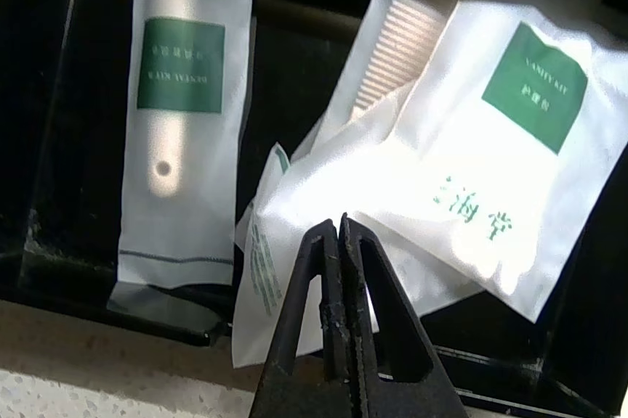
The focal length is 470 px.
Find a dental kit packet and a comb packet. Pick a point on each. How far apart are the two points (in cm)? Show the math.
Dental kit packet: pixel (178, 138), depth ~ 15.4 cm
Comb packet: pixel (397, 51), depth ~ 14.8 cm
Difference across the image ~ 7.5 cm
Depth difference = 15.4 - 14.8 = 0.6 cm
Distance = sqrt(difference across the image**2 + depth difference**2) = sqrt(7.5**2 + 0.6**2) = 7.5 cm
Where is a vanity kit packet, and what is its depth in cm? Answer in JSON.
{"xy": [487, 152], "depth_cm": 14.3}
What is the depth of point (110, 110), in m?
0.165
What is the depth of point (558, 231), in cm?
15.3
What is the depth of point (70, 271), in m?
0.167
